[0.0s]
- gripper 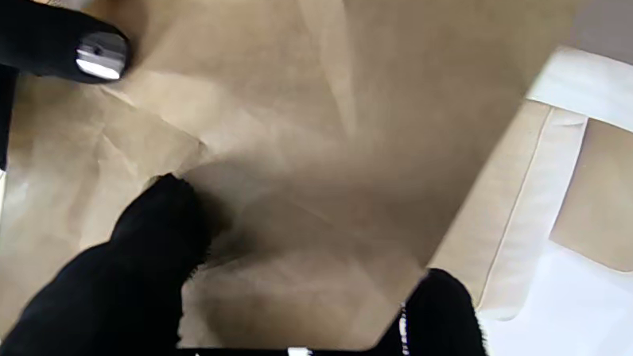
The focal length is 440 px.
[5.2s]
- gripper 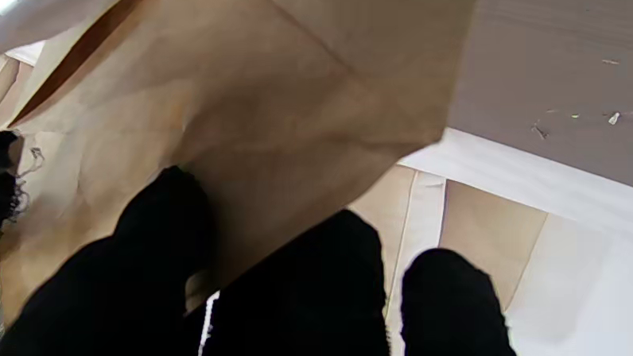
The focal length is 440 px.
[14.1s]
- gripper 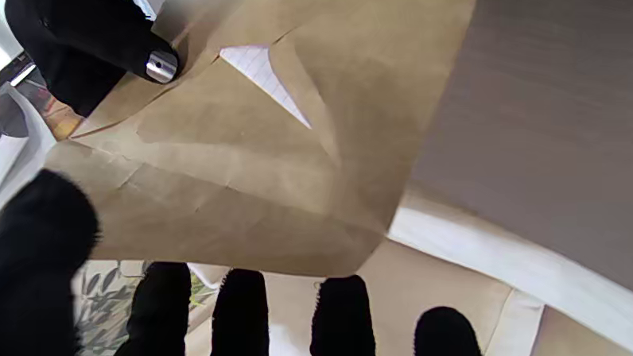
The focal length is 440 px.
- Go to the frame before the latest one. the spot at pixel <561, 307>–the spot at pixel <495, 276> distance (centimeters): 5.6
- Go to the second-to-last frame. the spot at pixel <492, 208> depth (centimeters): 47.1
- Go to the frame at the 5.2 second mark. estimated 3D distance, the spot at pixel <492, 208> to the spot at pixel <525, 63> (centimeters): 14.4
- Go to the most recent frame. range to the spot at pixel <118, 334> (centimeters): 64.1
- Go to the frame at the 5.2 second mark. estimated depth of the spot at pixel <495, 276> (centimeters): 43.4
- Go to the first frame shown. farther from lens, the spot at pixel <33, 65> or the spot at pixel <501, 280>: spot at pixel <501, 280>
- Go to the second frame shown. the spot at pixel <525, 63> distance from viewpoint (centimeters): 39.3
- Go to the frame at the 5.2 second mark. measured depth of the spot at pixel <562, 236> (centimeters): 44.9
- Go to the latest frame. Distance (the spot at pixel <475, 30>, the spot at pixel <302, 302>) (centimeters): 36.8
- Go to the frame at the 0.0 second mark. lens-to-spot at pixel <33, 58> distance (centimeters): 12.3
